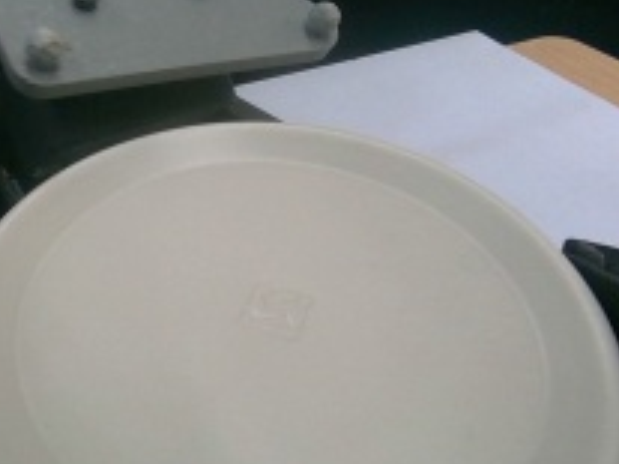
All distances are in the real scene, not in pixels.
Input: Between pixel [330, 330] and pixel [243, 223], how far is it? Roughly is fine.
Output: about 2 centimeters
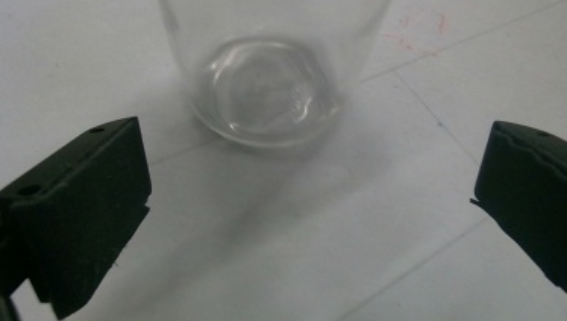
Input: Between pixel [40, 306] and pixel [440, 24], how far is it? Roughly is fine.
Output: about 25 centimeters
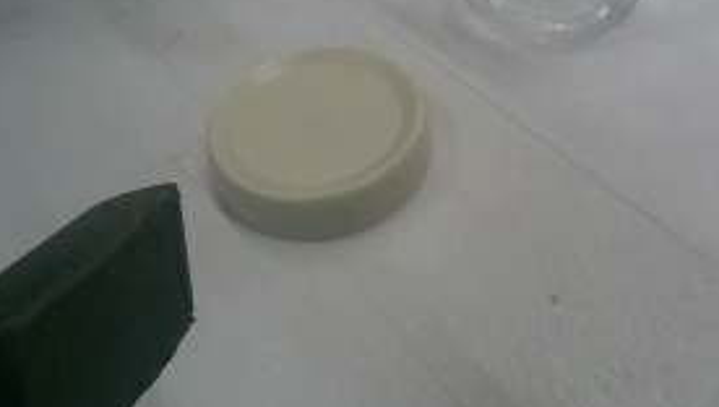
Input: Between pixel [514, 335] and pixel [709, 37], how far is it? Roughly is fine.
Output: about 17 centimeters
